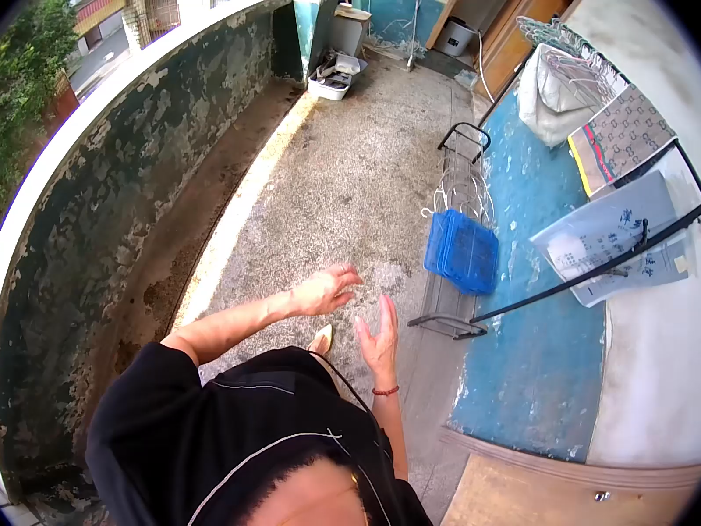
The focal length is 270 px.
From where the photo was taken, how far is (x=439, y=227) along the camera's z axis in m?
1.390

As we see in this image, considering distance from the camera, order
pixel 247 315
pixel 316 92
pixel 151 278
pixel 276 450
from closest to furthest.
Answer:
1. pixel 276 450
2. pixel 247 315
3. pixel 151 278
4. pixel 316 92

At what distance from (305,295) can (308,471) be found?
0.922 ft

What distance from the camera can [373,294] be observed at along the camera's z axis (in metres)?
1.517

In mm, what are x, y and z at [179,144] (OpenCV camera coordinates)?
(-972, -693, 1209)

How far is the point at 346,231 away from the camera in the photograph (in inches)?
62.86

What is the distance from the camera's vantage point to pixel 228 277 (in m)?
1.368

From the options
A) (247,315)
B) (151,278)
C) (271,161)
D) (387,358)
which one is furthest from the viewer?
(271,161)

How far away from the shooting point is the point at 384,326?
0.466 metres

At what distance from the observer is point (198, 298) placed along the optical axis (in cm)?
128.8

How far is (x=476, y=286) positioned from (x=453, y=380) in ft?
1.892

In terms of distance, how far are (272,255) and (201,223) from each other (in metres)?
0.493

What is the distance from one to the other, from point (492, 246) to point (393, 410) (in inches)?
52.27

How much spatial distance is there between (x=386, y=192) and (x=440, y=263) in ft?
2.297

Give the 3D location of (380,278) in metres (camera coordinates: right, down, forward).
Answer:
(0.170, 0.087, 1.543)

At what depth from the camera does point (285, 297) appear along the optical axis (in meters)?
0.414

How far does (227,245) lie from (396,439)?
132.5cm

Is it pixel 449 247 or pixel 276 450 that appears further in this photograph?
pixel 449 247

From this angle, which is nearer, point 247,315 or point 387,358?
point 247,315

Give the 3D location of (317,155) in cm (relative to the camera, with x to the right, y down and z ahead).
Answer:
(-22.2, -73.5, 173.4)

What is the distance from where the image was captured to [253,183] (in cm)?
156.5

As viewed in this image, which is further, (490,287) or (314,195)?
(314,195)

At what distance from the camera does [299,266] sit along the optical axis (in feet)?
4.787
